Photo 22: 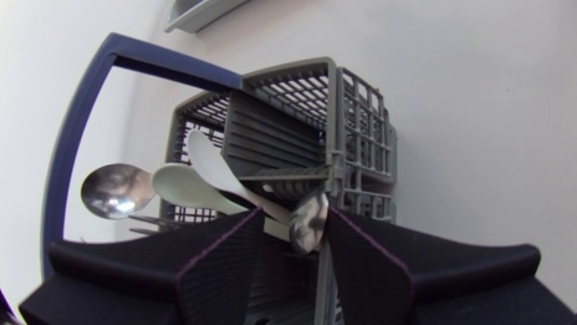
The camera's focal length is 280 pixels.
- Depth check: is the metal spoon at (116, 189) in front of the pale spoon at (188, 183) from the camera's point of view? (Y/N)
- N
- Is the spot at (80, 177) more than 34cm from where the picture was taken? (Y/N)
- Y
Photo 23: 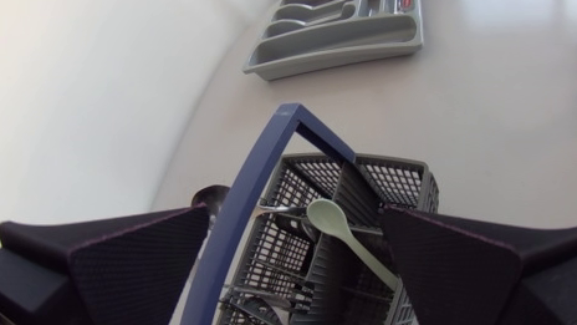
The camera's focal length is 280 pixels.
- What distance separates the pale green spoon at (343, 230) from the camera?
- approximately 21cm
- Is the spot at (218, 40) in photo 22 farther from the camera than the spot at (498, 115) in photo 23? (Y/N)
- Y
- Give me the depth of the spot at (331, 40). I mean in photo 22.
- approximately 28cm
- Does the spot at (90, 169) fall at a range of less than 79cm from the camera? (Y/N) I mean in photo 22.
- Y
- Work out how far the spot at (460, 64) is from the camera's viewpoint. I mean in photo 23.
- approximately 34cm
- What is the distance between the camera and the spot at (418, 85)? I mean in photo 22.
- approximately 22cm
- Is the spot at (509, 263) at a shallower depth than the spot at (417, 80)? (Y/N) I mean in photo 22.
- Y
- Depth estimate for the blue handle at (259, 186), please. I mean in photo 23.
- approximately 15cm
